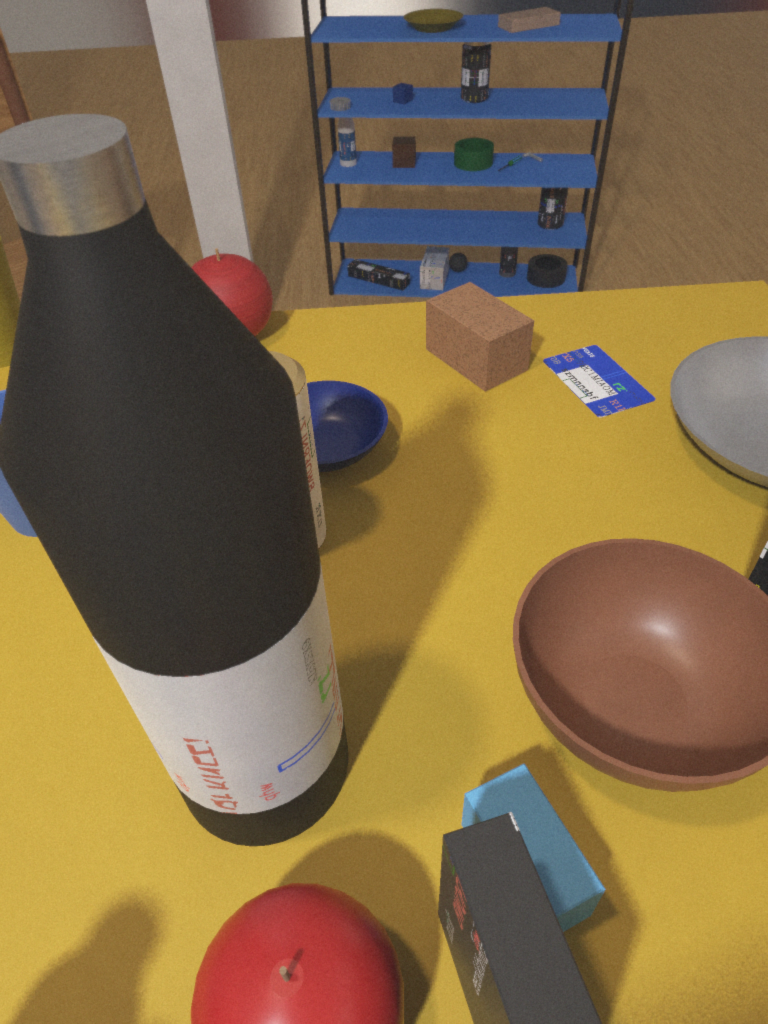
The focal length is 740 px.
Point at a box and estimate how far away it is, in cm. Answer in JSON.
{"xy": [478, 335], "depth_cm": 57.6}
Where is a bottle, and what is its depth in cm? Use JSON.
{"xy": [169, 489], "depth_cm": 19.2}
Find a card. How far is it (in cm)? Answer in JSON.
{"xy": [598, 381], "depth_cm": 60.7}
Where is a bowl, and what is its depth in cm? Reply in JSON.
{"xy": [648, 663], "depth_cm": 41.8}
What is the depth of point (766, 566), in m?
0.41
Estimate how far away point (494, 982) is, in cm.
23.6
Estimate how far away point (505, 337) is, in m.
0.58
